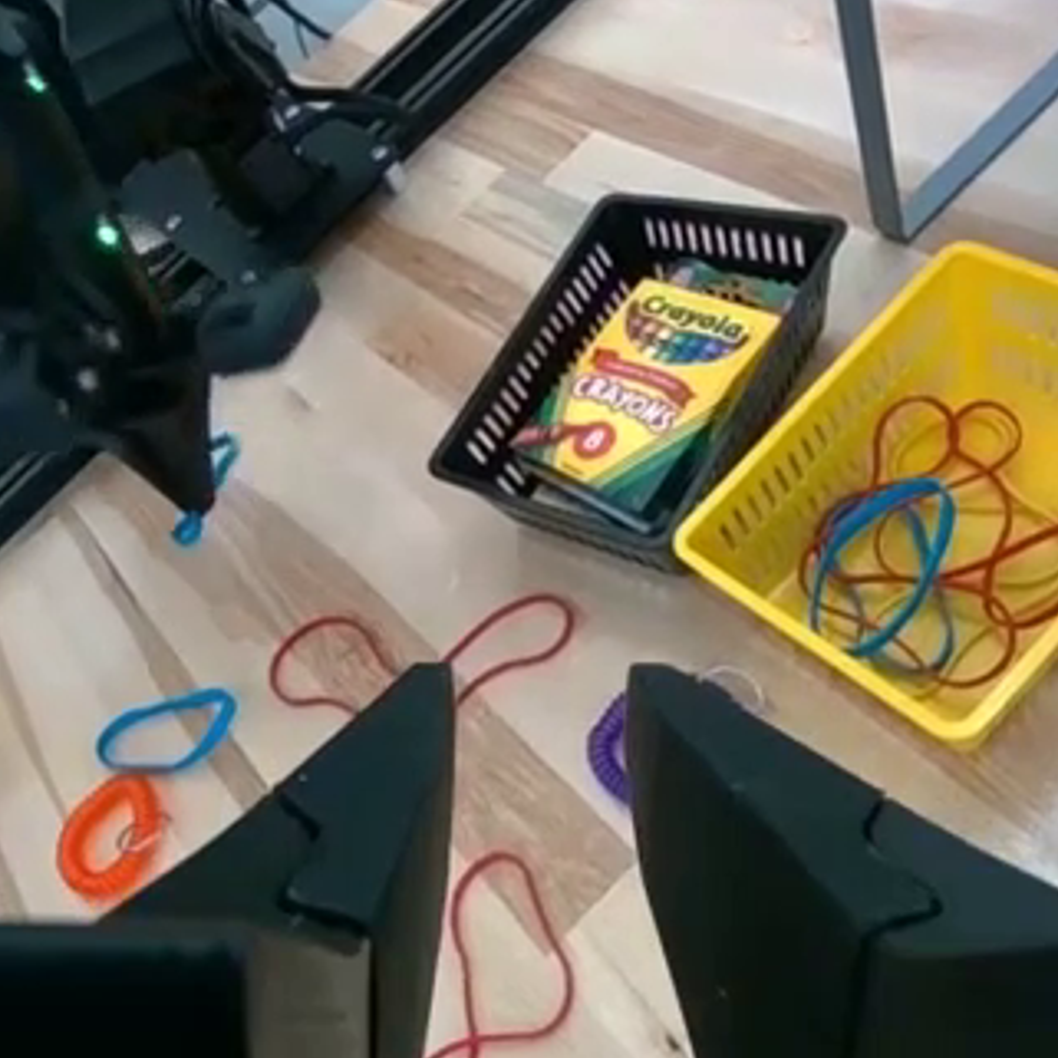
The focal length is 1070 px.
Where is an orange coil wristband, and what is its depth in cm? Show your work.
Location: (126, 792)
Opposite edges: (82, 895), (142, 774)
Size in pixels = sqrt((142 - 82)^2 + (895 - 774)^2) = 135 px
True size ≈ 5.6 cm
Depth = focal length * true size / size in pixels = 1070 * 5.6 / 135 = 44.4 cm
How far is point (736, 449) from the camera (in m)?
0.402
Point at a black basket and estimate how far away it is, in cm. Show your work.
Location: (647, 232)
Opposite edges: (546, 530), (746, 208)
Size in pixels = sqrt((746 - 546)^2 + (530 - 208)^2) = 379 px
True size ≈ 15.6 cm
Depth = focal length * true size / size in pixels = 1070 * 15.6 / 379 = 44.0 cm
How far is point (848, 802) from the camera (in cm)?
7.4
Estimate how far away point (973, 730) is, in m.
0.288
